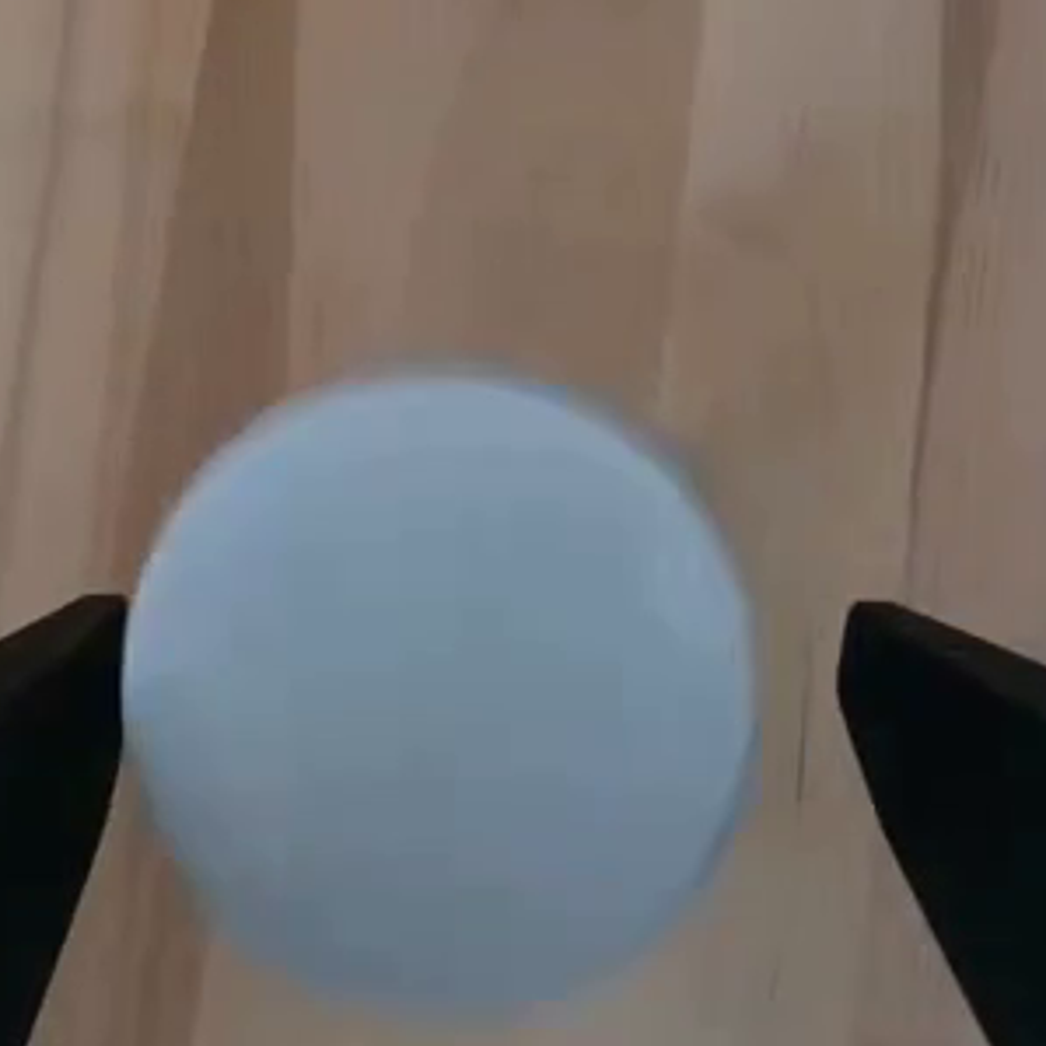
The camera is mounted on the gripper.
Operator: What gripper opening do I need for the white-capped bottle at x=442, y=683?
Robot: 2 inches
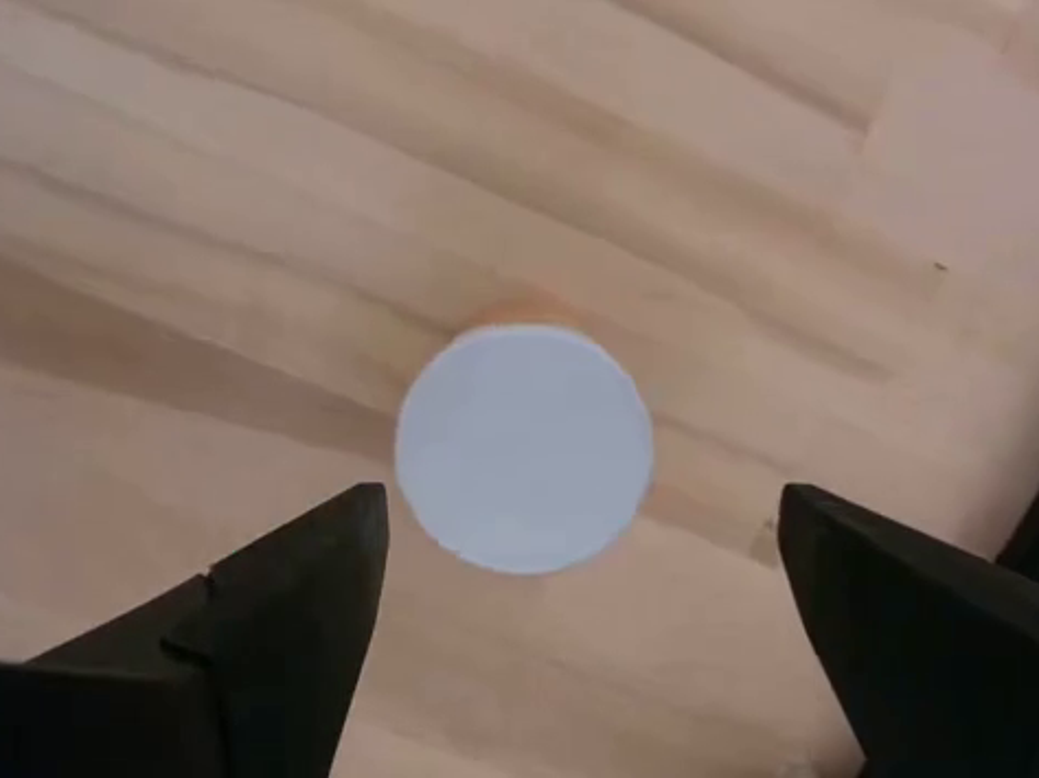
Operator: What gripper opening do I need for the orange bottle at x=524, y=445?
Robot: 2 inches
